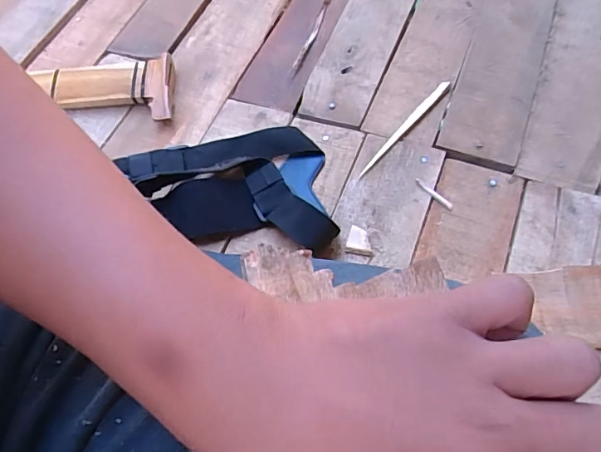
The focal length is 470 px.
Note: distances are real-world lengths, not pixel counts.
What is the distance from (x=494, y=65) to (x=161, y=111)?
1.347 ft

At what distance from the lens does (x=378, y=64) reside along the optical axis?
1.941ft

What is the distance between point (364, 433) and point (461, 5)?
2.128 ft

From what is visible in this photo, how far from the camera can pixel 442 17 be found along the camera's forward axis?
0.63 metres

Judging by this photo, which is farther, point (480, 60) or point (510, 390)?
point (480, 60)

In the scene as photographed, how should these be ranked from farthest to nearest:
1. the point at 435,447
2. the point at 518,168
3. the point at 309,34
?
the point at 309,34 > the point at 518,168 > the point at 435,447

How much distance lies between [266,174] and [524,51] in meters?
0.36

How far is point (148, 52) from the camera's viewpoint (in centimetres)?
62.4

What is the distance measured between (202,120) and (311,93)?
5.41 inches

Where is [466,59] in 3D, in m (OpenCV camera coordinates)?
(0.208, -0.209, 0.591)

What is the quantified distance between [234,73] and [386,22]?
0.21m

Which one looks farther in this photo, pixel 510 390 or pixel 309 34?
pixel 309 34

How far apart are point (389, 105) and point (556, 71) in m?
0.21

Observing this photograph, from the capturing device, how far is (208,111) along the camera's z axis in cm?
58.7

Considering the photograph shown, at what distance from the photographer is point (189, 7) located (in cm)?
66.2

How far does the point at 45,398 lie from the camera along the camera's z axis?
0.23 metres

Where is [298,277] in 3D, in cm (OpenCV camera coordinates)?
(-0.1, 2.2, 20.2)

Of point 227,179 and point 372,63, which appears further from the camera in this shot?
point 372,63

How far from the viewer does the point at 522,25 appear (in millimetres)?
612

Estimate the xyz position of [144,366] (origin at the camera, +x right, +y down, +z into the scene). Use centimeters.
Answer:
(-4.8, 4.4, 14.6)

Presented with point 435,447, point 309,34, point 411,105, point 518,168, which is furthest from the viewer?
point 309,34

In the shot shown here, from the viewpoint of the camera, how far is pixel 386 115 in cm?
56.4

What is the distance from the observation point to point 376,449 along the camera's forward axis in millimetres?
140
